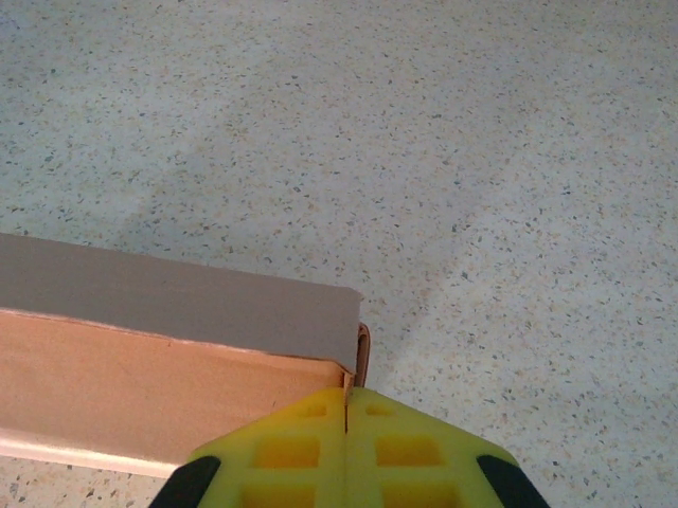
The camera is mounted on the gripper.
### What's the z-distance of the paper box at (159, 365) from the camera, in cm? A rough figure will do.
10

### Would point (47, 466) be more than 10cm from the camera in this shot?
Yes.

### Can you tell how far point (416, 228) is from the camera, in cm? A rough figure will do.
25

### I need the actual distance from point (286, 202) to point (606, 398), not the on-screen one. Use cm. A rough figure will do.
20

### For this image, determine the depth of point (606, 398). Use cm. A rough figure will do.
21

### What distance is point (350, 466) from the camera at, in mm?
62

